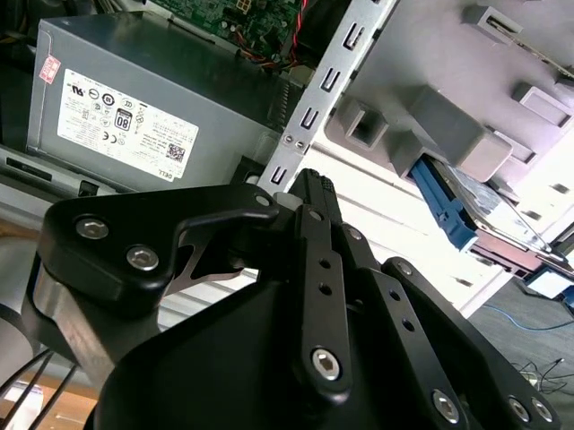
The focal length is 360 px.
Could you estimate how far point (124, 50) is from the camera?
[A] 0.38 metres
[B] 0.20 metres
[B]

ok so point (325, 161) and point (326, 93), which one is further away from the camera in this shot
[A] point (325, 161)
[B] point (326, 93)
[A]

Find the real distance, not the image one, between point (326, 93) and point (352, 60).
0.02 metres

